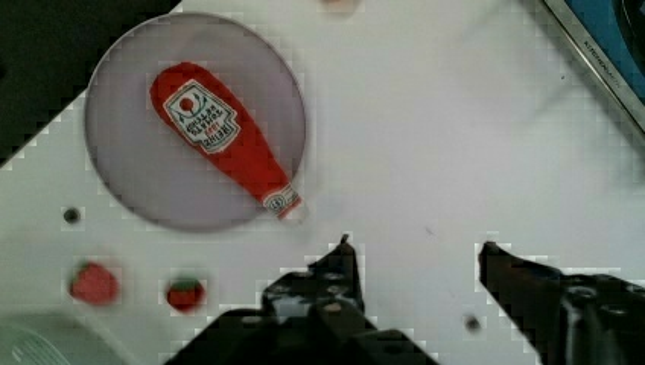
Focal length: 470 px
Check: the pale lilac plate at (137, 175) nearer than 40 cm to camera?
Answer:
no
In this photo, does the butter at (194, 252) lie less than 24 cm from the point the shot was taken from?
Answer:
no butter in view
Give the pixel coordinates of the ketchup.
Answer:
(228, 149)
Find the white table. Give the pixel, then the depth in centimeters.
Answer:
(457, 137), 53.3 cm
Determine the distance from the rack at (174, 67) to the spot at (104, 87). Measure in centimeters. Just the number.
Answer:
not in this picture
